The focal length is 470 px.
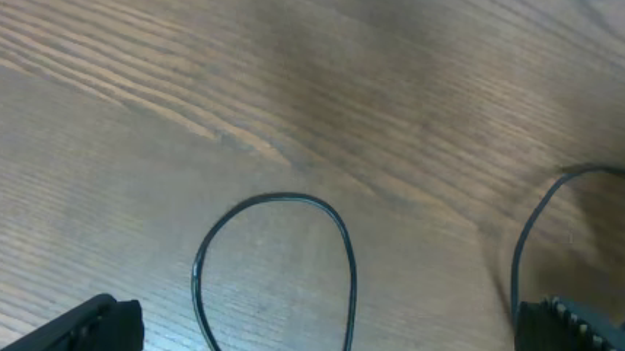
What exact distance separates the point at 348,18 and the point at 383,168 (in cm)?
13.4

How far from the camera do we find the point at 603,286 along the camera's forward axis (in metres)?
0.386

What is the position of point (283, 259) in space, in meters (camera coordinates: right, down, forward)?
(-0.022, 0.064, 0.367)

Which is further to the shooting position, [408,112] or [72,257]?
[408,112]

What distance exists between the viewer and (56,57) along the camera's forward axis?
14.80 inches

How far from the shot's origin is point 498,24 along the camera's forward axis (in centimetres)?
41.7

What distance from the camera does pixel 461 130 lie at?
0.397 m

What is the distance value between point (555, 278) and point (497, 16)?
0.235 meters

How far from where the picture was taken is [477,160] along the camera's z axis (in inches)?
15.50

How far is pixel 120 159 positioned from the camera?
0.368 m

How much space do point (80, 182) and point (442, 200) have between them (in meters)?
0.282

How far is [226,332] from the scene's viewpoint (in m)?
0.355

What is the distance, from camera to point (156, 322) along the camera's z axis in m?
0.352

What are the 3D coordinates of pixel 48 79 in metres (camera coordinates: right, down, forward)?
(-0.205, -0.075, 0.372)

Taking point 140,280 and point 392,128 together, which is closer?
point 140,280

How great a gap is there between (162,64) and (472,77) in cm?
26.2

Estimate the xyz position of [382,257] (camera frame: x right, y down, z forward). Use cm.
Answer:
(5.6, 6.4, 37.4)

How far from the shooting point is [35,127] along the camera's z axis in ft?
1.200

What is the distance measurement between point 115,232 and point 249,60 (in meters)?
0.169

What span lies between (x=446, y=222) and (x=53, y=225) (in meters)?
0.301

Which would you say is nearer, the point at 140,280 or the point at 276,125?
the point at 140,280
